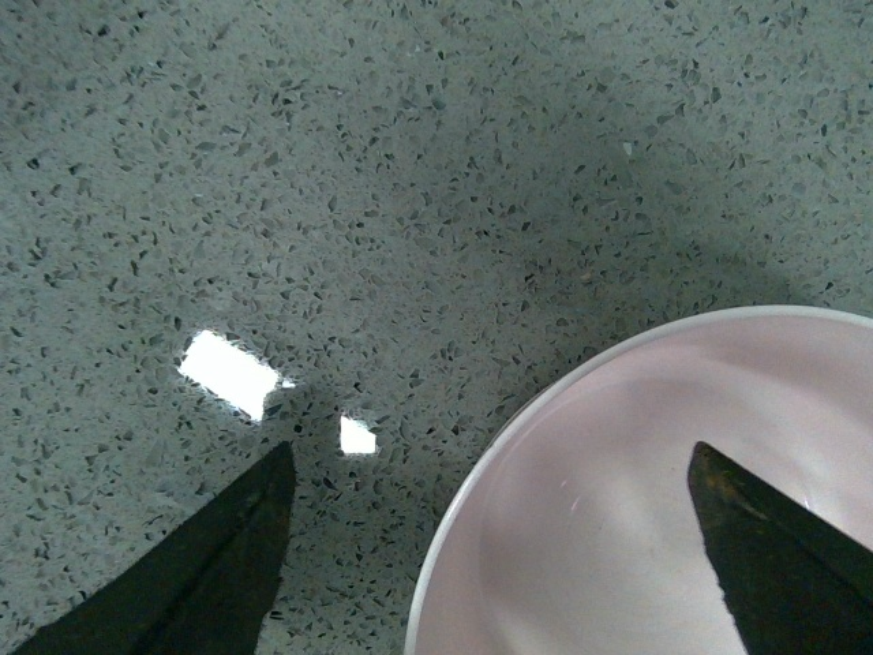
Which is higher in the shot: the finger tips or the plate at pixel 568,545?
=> The finger tips.
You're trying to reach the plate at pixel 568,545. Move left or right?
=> Right.
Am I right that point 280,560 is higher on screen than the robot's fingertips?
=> No.
